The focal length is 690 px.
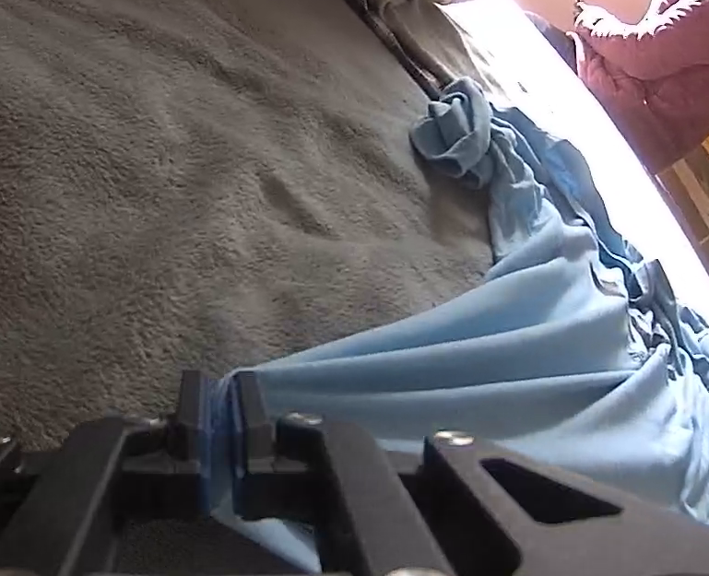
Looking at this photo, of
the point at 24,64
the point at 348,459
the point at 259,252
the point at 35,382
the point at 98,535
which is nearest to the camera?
the point at 98,535

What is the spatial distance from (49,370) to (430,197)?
0.268 m

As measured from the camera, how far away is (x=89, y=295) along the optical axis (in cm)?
17.7

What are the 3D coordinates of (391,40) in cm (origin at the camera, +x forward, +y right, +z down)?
(54.7, 3.5, -20.3)

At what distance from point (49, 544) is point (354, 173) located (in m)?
0.291

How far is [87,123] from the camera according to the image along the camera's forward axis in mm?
208

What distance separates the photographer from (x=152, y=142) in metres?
0.231

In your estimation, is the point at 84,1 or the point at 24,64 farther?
the point at 84,1

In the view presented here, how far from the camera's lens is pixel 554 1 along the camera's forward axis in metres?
2.266

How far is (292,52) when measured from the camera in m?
0.383

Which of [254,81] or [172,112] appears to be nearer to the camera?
[172,112]

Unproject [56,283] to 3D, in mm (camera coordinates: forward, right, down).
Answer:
(171, -78, 0)

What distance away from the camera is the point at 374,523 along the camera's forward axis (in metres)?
0.078

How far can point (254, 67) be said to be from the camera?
328mm

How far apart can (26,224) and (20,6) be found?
0.350ft

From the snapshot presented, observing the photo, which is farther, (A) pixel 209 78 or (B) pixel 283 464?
(A) pixel 209 78

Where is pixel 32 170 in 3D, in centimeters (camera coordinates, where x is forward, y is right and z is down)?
(18.0, -9.1, -3.3)

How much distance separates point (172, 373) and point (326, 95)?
22.7 cm

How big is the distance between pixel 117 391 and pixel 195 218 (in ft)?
0.255

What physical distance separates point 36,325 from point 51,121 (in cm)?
7.3

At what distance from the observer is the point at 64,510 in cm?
7.3

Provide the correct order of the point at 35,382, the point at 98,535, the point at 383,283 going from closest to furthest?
the point at 98,535
the point at 35,382
the point at 383,283

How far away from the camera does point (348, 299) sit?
265 millimetres
